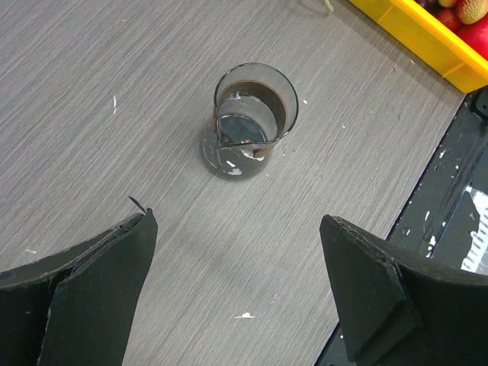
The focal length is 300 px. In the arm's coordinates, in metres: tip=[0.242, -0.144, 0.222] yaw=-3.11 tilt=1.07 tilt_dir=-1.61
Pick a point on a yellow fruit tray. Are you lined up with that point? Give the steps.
Yellow fruit tray: at (402, 18)
Where the gripper would land, going straight down: (215, 233)
Gap right in the image ≈ 0.242 m
Gap up in the image ≈ 0.283 m
Image right, in the arm's axes = (cos(yaw), sin(yaw)) = (cos(-3.11), sin(-3.11)) = (-1.000, -0.032)
Image up, in the arm's axes = (-sin(yaw), cos(yaw)) = (0.032, -1.000)
Move = gap right × image right + gap up × image up = 0.242 × (-1.000, -0.032) + 0.283 × (0.032, -1.000) = (-0.233, -0.291) m
Goal = tip + move = (0.242, -0.144) + (-0.233, -0.291) = (0.009, -0.435) m
Distance to move = √((-0.233)² + (-0.291)²) = 0.373 m
Lined up (within 0.02 m)? 0.373 ≥ 0.02, so no
